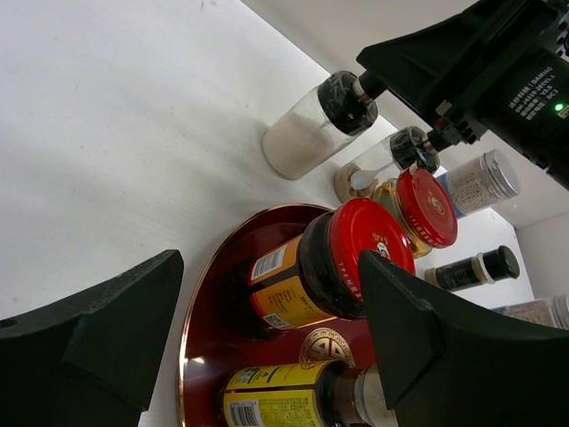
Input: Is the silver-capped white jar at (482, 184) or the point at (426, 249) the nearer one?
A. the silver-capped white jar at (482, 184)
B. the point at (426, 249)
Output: B
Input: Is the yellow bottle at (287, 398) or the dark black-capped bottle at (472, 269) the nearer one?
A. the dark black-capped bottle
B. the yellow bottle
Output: B
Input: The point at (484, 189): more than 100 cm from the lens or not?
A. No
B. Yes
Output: A
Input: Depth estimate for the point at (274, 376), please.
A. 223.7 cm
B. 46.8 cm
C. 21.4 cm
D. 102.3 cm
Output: C
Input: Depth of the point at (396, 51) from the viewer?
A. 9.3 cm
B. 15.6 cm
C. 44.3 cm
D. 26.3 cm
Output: D
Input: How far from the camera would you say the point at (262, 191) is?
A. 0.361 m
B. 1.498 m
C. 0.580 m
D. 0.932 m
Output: A
